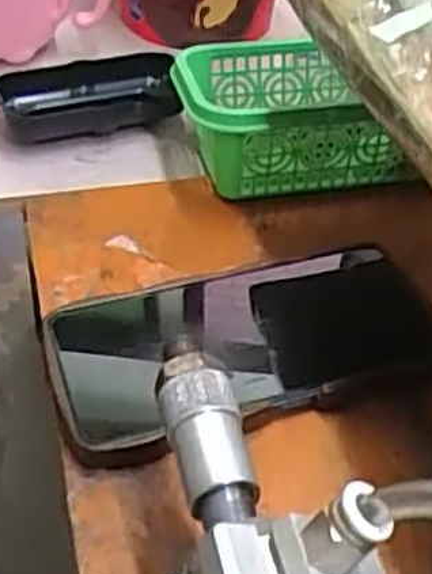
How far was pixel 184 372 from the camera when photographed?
0.938 feet

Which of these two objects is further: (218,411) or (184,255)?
(184,255)

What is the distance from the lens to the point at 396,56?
0.316m

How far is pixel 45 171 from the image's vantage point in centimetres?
47.7

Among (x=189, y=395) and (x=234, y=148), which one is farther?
(x=234, y=148)

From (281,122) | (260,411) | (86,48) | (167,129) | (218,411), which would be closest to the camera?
(218,411)

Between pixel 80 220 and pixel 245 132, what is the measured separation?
0.096 meters

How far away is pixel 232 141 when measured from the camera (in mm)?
428

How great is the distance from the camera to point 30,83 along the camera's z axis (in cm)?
50.5

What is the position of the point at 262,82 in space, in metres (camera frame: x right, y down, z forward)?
(0.027, -0.118, 0.503)

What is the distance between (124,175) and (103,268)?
0.077 m

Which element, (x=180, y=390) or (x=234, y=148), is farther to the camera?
(x=234, y=148)

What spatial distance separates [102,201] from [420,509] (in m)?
0.294

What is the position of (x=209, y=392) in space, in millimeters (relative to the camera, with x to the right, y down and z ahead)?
(-2, 33, 281)

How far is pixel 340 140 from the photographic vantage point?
17.41 inches

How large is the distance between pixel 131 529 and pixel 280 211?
0.194 metres

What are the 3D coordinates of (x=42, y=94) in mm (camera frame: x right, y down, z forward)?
(-101, -112, 508)

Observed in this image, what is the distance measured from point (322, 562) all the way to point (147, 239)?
0.803 ft

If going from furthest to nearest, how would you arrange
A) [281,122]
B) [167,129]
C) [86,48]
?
[86,48] → [167,129] → [281,122]

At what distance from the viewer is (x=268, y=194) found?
46.6 centimetres

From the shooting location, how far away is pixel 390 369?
0.374 meters

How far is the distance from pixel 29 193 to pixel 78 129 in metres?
0.056

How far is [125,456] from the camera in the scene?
34.3 centimetres
